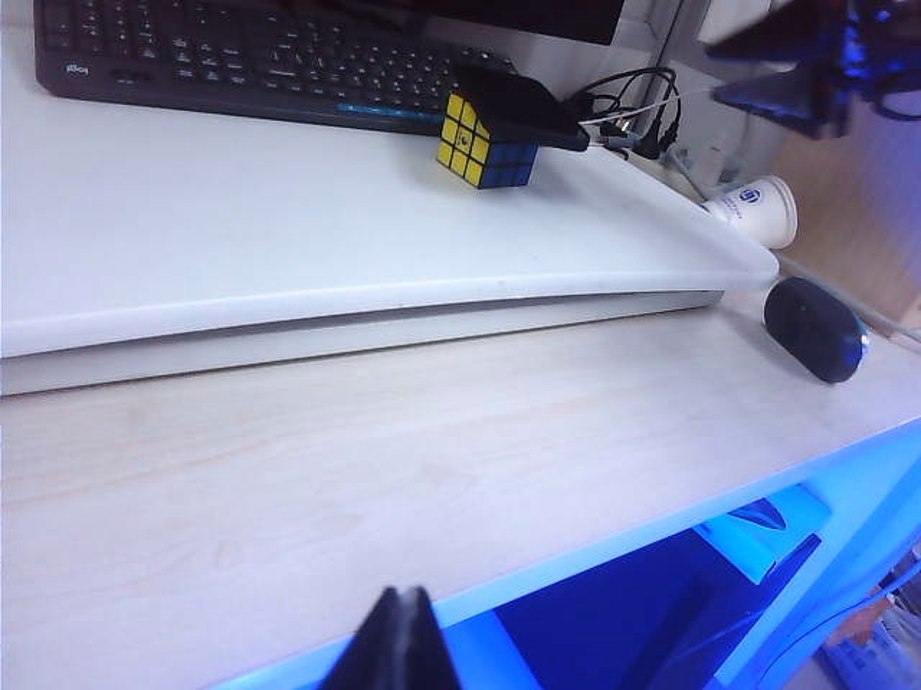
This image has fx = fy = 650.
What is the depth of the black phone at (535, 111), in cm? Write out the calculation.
Physical size ≈ 9.6 cm
Endpoints: (464, 97), (578, 121)
Apparent size = √((578 - 464)² + (121 - 97)²) = 116 px
Distance = focal length · physical size / apparent size = 650 · 9.6 / 116 = 53.8 cm
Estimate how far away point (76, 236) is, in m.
0.320
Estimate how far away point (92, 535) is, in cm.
25.9
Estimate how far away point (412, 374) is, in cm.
39.8
